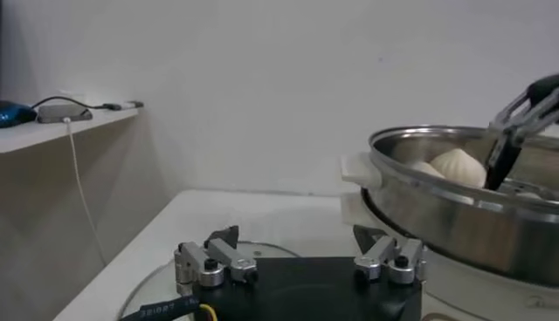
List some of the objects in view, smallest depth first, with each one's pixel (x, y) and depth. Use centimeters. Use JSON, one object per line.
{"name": "stainless steel steamer pot", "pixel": [513, 231], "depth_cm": 22.7}
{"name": "white electric cooker base", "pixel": [454, 290], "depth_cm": 27.3}
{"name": "blue object", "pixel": [11, 114], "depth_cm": 46.0}
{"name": "gray power adapter", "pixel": [74, 112], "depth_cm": 52.9}

